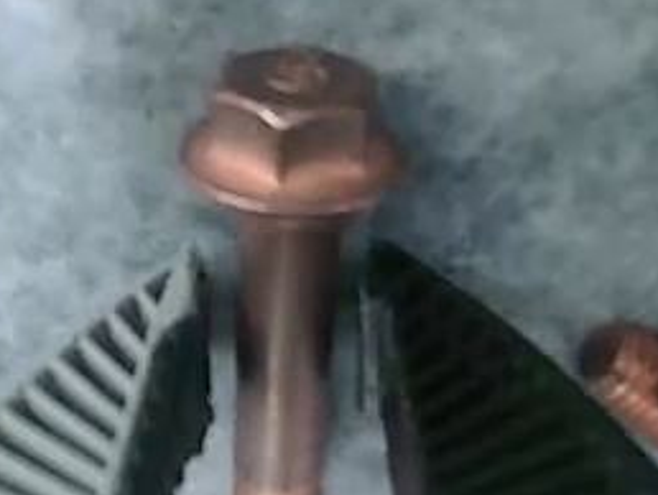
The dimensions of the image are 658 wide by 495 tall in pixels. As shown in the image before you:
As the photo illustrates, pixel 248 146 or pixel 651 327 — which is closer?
pixel 248 146

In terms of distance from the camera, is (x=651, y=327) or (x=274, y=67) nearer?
(x=274, y=67)

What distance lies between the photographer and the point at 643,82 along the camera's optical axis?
11.6cm

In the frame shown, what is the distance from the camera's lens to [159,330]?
0.364 ft

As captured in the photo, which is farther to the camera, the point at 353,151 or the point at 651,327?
the point at 651,327

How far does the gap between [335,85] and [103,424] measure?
0.119 feet

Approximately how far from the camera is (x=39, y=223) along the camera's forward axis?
0.399 ft

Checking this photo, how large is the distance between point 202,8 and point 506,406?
48mm

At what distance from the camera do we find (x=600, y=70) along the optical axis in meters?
0.116

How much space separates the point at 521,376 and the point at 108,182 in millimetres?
47

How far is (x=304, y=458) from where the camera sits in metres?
0.126

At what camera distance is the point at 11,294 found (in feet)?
0.412

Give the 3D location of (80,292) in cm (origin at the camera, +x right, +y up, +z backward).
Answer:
(-2.7, -0.5, -12.7)

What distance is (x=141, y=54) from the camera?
4.49 inches

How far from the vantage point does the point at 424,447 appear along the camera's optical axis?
99mm

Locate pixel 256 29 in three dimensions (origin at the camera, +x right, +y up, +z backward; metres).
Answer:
(-0.007, 0.022, -0.113)

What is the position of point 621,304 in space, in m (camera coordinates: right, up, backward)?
(0.033, -0.006, -0.129)

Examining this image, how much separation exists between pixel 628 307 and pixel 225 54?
5.3 centimetres

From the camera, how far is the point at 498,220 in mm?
124

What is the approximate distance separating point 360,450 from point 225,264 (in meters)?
0.033
